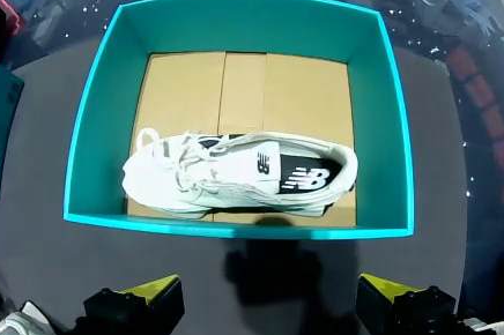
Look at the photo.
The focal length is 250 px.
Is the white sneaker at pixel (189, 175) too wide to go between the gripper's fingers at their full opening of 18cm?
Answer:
no
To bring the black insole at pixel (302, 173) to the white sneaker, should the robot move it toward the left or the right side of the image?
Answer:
left
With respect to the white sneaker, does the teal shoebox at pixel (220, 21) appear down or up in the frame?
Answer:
up
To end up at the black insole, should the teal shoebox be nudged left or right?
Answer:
right
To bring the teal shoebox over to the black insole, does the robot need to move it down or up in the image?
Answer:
down
